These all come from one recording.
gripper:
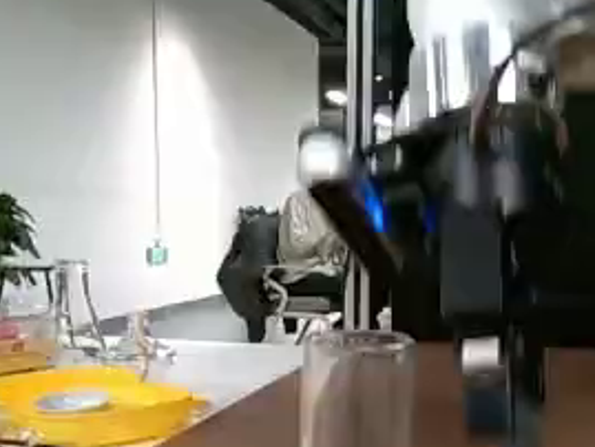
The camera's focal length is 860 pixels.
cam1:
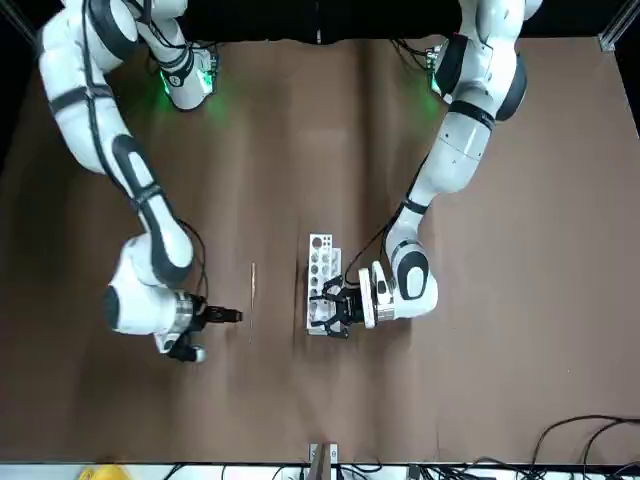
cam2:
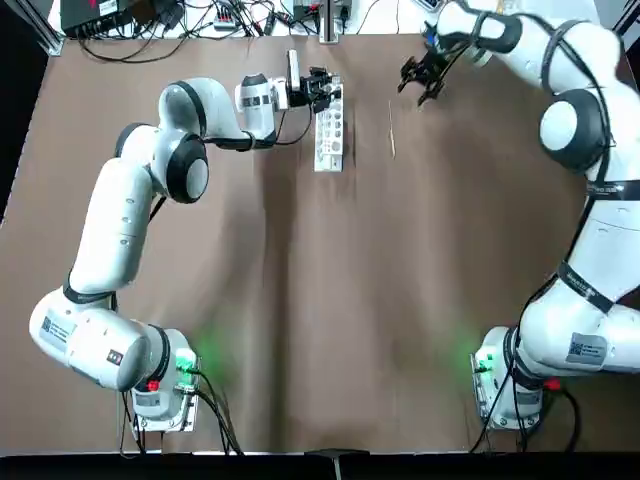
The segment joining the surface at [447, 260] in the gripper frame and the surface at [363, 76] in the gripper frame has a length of 923 mm.
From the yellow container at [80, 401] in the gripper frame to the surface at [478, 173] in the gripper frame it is 510 mm.
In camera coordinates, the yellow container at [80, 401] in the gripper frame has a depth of 805 mm.
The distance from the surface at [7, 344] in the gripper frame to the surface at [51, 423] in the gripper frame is 279 mm.
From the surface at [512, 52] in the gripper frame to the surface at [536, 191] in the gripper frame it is 93 mm.
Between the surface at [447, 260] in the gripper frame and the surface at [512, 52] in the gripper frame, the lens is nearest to the surface at [447, 260] in the gripper frame.
